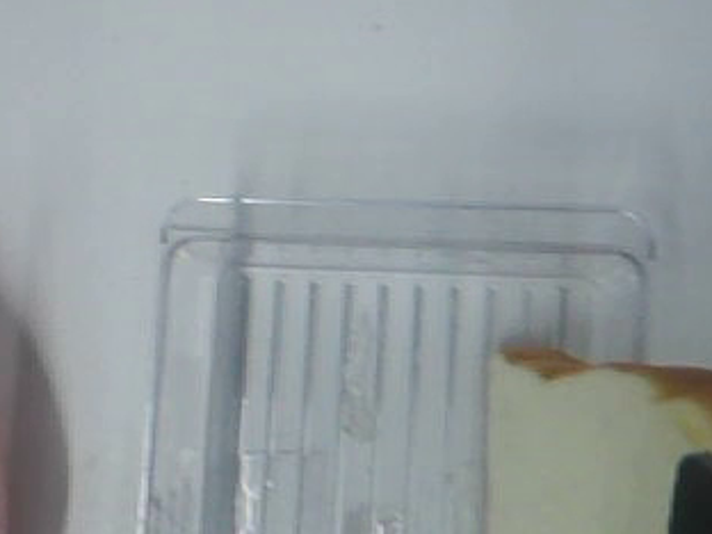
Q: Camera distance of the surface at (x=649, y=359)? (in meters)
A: about 0.349 m
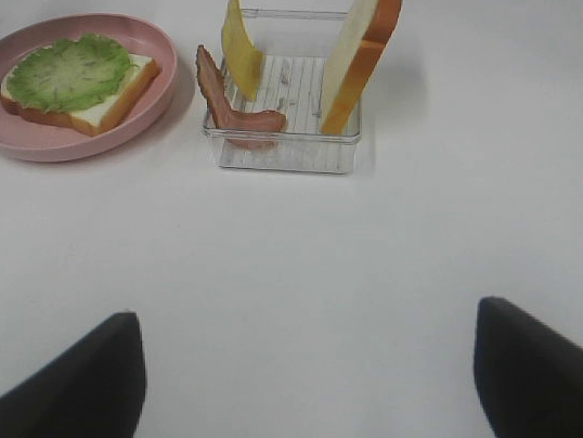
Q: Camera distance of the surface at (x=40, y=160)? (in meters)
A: about 0.476 m
